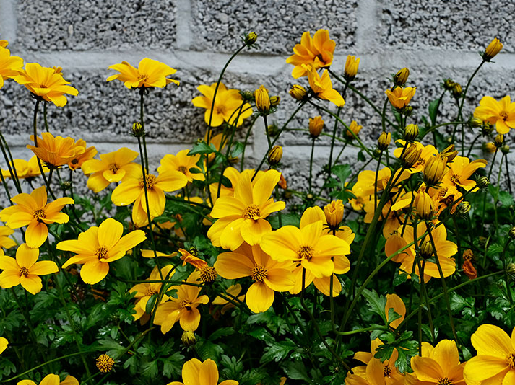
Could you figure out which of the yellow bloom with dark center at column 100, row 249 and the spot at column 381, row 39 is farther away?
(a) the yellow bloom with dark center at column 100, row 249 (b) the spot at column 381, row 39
(b) the spot at column 381, row 39
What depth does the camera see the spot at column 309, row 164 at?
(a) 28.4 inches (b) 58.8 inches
(a) 28.4 inches
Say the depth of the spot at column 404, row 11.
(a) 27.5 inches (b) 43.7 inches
(a) 27.5 inches
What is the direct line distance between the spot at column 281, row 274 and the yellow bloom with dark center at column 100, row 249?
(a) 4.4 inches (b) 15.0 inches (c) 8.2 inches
(a) 4.4 inches
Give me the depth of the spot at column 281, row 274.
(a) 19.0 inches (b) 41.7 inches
(a) 19.0 inches
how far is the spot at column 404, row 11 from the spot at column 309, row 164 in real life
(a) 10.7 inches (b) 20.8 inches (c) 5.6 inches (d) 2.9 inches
(c) 5.6 inches
